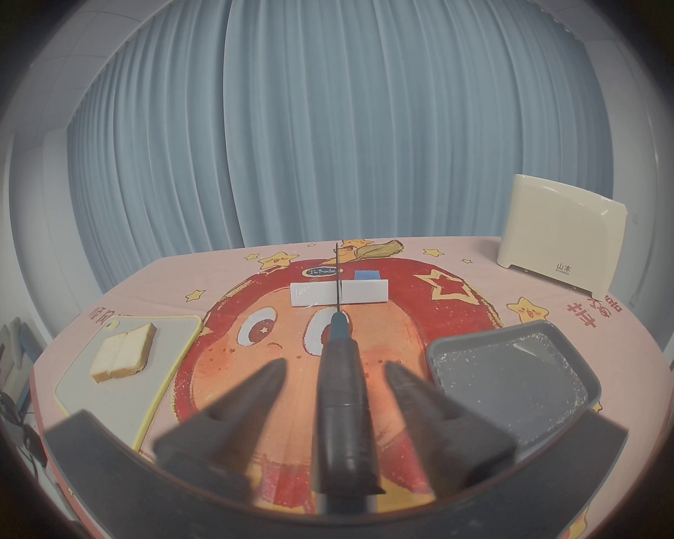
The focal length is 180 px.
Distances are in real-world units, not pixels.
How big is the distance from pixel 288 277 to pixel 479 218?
1.081m

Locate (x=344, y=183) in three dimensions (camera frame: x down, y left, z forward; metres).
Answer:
(-0.414, -0.037, 0.828)

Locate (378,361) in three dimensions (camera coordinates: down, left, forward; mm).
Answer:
(78, -35, 142)

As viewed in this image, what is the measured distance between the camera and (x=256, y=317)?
20.4 centimetres

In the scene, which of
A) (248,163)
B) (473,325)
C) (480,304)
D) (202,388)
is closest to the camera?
(202,388)

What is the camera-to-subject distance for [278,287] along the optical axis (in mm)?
263

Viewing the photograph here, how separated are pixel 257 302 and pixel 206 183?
100.3 centimetres

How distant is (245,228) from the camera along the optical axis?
2.971ft

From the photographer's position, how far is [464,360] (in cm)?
11.9

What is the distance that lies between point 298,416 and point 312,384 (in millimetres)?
27

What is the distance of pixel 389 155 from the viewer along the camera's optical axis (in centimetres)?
73.8

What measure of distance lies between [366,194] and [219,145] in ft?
2.649

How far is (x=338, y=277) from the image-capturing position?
0.882ft

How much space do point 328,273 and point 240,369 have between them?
0.610ft

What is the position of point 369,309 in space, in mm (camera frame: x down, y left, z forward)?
(45, -37, 203)

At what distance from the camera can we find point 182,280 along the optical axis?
315 mm

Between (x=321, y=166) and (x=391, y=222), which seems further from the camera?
(x=391, y=222)

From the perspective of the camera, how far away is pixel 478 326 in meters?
0.156

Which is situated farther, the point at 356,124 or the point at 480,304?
the point at 356,124

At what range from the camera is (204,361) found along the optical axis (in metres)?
0.145

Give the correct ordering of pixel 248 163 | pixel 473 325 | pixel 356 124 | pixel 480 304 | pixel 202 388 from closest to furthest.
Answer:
pixel 202 388 < pixel 473 325 < pixel 480 304 < pixel 356 124 < pixel 248 163

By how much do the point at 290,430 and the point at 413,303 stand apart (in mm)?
177

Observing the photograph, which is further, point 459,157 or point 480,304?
point 459,157
